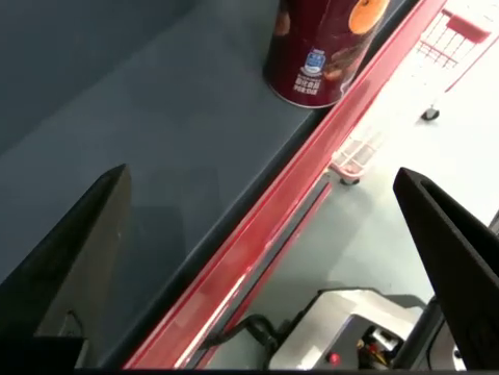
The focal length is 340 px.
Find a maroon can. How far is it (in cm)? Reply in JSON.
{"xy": [324, 32], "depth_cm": 19.9}
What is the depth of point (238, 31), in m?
0.285
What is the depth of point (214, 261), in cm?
20.4
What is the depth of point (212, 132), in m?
0.240
